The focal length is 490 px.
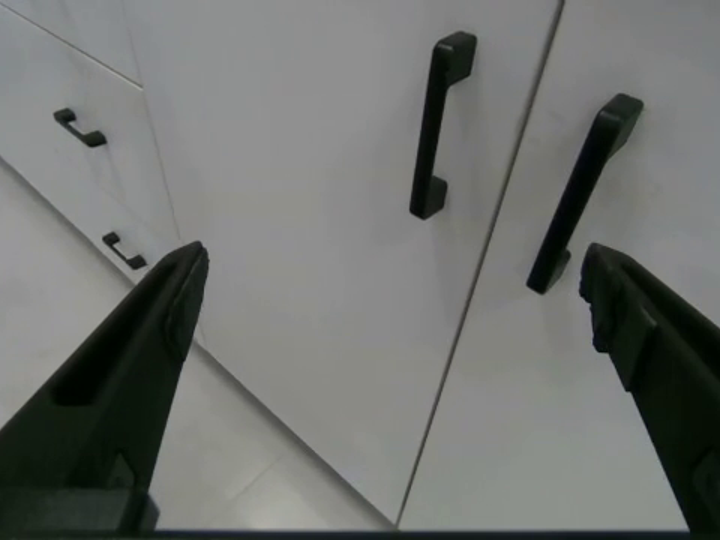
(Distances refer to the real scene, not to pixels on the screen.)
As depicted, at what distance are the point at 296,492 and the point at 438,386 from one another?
0.44m

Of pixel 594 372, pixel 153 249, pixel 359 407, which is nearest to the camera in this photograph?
pixel 594 372

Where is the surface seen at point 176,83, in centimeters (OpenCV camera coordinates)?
(-16.4, -16.6, 43.8)

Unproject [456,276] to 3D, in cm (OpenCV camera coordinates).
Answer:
(6.1, 0.4, 31.0)

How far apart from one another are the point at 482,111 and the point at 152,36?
0.33 meters

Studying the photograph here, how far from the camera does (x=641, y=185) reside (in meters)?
0.21

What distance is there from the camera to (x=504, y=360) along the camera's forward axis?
0.32m

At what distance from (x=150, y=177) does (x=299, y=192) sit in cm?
28.6

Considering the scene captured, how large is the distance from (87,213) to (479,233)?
0.81 metres

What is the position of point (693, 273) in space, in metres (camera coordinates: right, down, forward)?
(0.143, 0.002, 0.209)

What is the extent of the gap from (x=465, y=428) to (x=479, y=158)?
220mm

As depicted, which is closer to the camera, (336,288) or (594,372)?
(594,372)

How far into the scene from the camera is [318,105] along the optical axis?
32.3cm

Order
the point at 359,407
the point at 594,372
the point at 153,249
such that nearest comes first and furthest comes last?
the point at 594,372 → the point at 359,407 → the point at 153,249

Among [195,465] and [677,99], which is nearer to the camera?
[677,99]

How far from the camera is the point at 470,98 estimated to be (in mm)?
246

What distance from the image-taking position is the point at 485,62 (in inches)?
9.14

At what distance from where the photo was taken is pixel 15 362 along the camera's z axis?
0.87 metres

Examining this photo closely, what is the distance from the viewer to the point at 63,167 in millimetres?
830

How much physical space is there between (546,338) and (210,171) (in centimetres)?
34.1

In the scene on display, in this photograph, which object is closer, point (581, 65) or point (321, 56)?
point (581, 65)

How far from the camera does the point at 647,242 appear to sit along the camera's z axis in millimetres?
217

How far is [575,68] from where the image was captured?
8.06 inches
